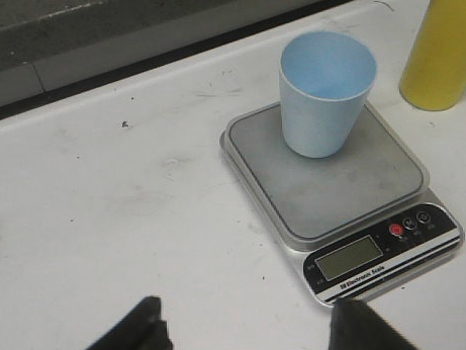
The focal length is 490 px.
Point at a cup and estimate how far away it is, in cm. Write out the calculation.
Position in the image: (328, 69)
Edges: (292, 149), (342, 34)
Apparent span = √((342 − 292)² + (149 − 34)²) = 125 px
Actual span ≈ 9.9 cm
Depth = focal length × actual span / apparent span = 490 × 9.9 / 125 = 38.8 cm
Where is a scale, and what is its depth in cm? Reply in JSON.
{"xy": [357, 219], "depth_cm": 40.8}
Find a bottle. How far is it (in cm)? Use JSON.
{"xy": [458, 26], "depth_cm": 42.5}
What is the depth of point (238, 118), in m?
0.456
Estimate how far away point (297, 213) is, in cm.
40.6
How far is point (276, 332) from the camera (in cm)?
39.1
